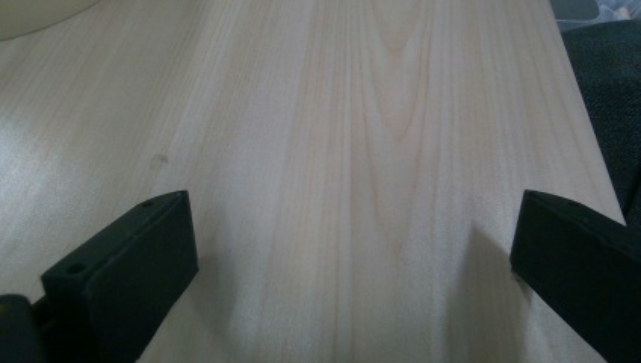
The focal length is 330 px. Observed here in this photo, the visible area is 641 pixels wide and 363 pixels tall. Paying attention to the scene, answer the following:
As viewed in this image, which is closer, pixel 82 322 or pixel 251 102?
pixel 82 322

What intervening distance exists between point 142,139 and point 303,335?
0.086 m

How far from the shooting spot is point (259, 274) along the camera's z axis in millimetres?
96

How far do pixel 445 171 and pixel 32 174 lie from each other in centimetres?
14.0

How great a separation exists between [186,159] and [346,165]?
0.181ft

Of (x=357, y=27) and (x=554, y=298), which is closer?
(x=554, y=298)

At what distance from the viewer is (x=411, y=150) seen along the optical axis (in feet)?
0.380

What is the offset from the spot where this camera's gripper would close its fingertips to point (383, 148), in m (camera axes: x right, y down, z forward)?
(0.012, -0.019, 0.002)

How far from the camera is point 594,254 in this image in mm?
62

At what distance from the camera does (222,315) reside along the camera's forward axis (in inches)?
3.59

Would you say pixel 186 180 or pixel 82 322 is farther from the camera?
pixel 186 180

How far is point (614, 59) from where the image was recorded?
0.635 feet

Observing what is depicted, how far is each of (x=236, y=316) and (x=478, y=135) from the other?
0.332 feet

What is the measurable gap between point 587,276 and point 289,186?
0.259 ft

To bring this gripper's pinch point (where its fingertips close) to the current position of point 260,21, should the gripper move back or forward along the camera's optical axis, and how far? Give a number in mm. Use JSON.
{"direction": "forward", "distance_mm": 31}

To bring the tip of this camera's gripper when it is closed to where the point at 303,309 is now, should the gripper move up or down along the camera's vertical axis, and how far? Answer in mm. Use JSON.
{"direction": "down", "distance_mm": 28}

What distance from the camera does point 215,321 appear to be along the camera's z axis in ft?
0.297

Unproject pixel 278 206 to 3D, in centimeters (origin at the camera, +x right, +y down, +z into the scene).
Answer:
(-1.3, 0.8, 10.6)

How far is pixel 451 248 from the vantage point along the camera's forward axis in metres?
0.100

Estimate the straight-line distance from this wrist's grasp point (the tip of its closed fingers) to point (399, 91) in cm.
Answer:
4.9

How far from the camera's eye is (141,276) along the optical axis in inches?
2.48

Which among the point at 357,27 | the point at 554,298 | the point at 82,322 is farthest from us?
the point at 357,27

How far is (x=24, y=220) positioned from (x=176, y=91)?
64mm

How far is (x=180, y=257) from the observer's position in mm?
76

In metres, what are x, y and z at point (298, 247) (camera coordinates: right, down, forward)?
(-0.007, 0.020, 0.100)

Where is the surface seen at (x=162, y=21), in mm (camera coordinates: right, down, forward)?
(-70, -70, 144)

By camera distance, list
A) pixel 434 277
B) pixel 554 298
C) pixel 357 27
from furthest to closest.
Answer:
pixel 357 27
pixel 434 277
pixel 554 298
